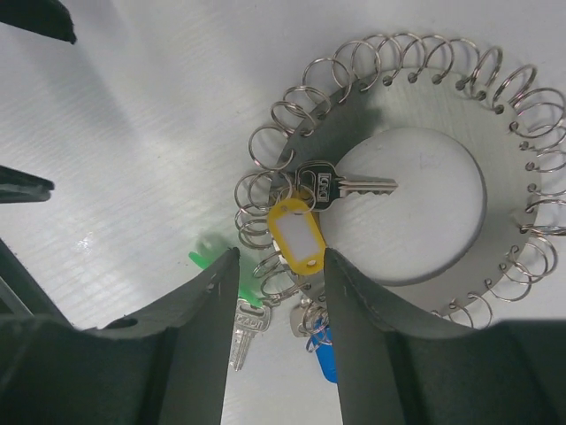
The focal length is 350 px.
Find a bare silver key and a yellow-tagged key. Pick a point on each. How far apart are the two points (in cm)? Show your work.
Bare silver key: at (252, 320), depth ≈ 20.8 cm
Yellow-tagged key: at (292, 223), depth ≈ 17.2 cm
Gap across the image ≈ 6.4 cm
Depth gap = 20.8 - 17.2 = 3.6 cm
Total distance = √(gap across the image² + depth gap²) = √(6.4² + 3.6²) = 7.3 cm
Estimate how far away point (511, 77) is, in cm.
16.1
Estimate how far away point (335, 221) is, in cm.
18.6
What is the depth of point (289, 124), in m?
0.170
